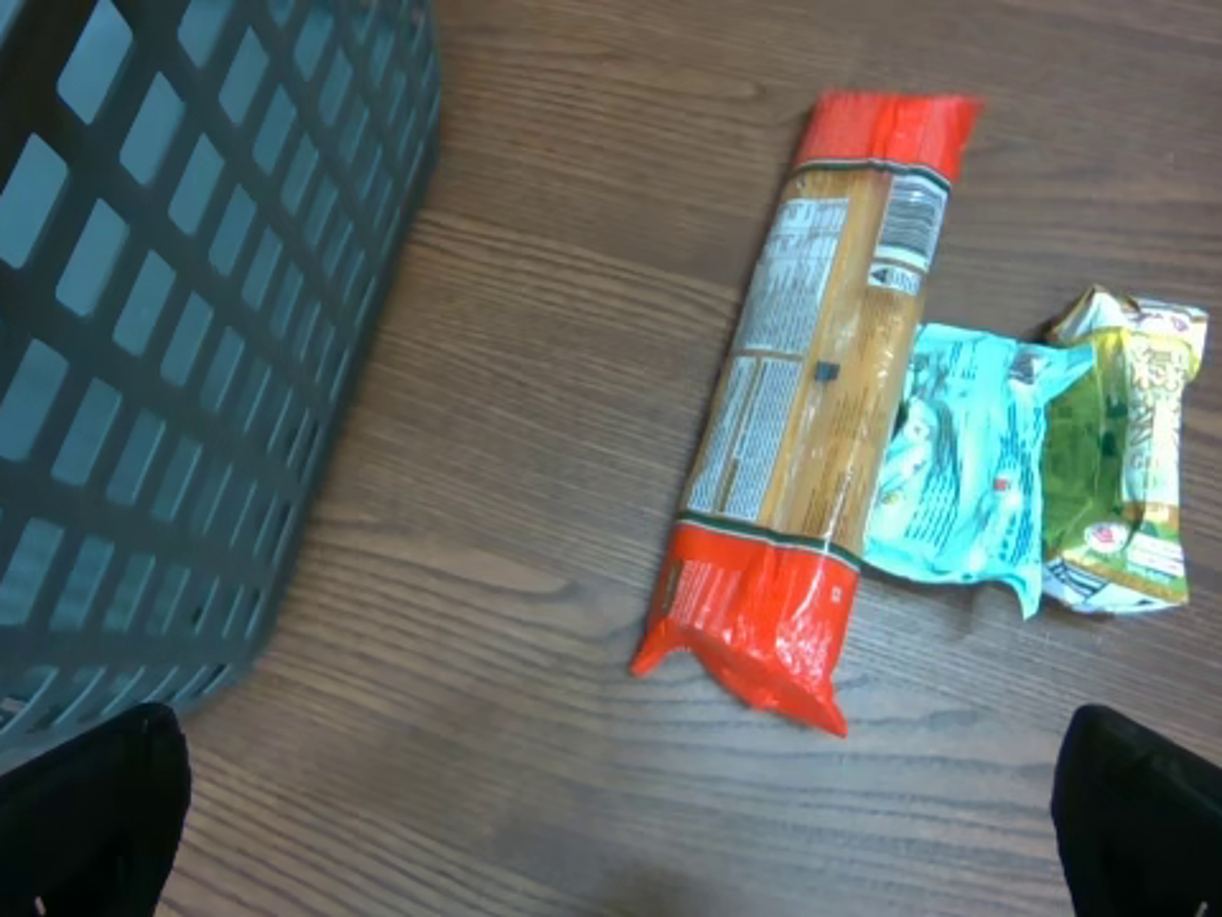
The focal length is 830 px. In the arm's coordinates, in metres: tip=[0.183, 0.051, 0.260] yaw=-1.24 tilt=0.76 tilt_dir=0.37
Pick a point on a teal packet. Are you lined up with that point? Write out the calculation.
Teal packet: pixel (955, 508)
Spot straight below the gripper: (627, 730)
Gap right in the picture ≈ 0.135 m
Gap up in the picture ≈ 0.088 m
Picture right, in the arm's axes = (cos(yaw), sin(yaw)) = (cos(-1.24), sin(-1.24)) = (0.325, -0.946)
Picture up, in the arm's axes = (-sin(yaw), cos(yaw)) = (0.946, 0.325)
Move = gap right · picture right + gap up · picture up = 0.135 · (0.325, -0.946) + 0.088 · (0.946, 0.325) = (0.127, -0.099) m
Target = tip + move = (0.183, 0.051) + (0.127, -0.099) = (0.310, -0.048) m
Distance to move = √(0.127² + (-0.099)²) = 0.161 m
Lined up (within 0.02 m)? 0.161 ≥ 0.02, so no
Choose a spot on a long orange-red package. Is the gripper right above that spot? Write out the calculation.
Long orange-red package: pixel (759, 574)
Spot straight below the gripper: (627, 730)
Gap right in the picture ≈ 0.053 m
Gap up in the picture ≈ 0.060 m
Picture right, in the arm's axes = (cos(yaw), sin(yaw)) = (cos(-1.24), sin(-1.24)) = (0.325, -0.946)
Picture up, in the arm's axes = (-sin(yaw), cos(yaw)) = (0.946, 0.325)
Move = gap right · picture right + gap up · picture up = 0.053 · (0.325, -0.946) + 0.060 · (0.946, 0.325) = (0.074, -0.031) m
Target = tip + move = (0.183, 0.051) + (0.074, -0.031) = (0.257, 0.020) m
Distance to move = √(0.074² + (-0.031)²) = 0.080 m
Lined up (within 0.02 m)? 0.080 ≥ 0.02, so no
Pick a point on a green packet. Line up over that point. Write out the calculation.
Green packet: pixel (1116, 559)
Spot straight below the gripper: (627, 730)
Gap right in the picture ≈ 0.188 m
Gap up in the picture ≈ 0.063 m
Picture right, in the arm's axes = (cos(yaw), sin(yaw)) = (cos(-1.24), sin(-1.24)) = (0.325, -0.946)
Picture up, in the arm's axes = (-sin(yaw), cos(yaw)) = (0.946, 0.325)
Move = gap right · picture right + gap up · picture up = 0.188 · (0.325, -0.946) + 0.063 · (0.946, 0.325) = (0.121, -0.157) m
Target = tip + move = (0.183, 0.051) + (0.121, -0.157) = (0.304, -0.106) m
Distance to move = √(0.121² + (-0.157)²) = 0.198 m
Lined up before moving (within 0.02 m)? 0.198 ≥ 0.02, so no
